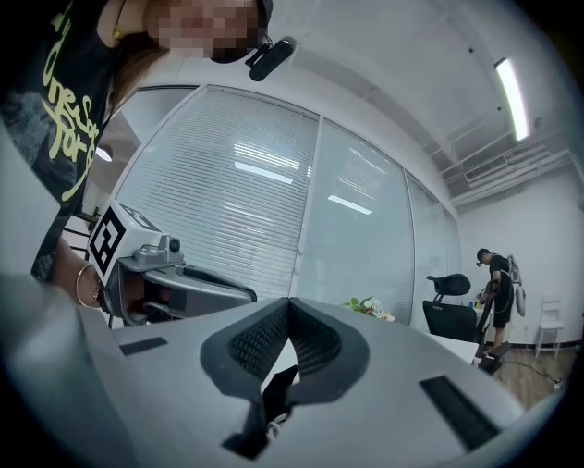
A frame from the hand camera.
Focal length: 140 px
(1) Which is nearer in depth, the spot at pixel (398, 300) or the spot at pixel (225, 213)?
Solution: The spot at pixel (225, 213)
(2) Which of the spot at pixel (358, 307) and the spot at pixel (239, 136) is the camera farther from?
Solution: The spot at pixel (239, 136)
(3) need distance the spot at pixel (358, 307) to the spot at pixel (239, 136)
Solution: 117.9 cm
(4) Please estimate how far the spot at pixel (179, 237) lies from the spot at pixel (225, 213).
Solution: 24.8 cm
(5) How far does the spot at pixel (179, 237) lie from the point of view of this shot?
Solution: 54.4 cm
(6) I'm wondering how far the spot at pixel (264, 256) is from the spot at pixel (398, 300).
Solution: 104.7 cm
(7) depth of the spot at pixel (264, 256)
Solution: 64.5 cm
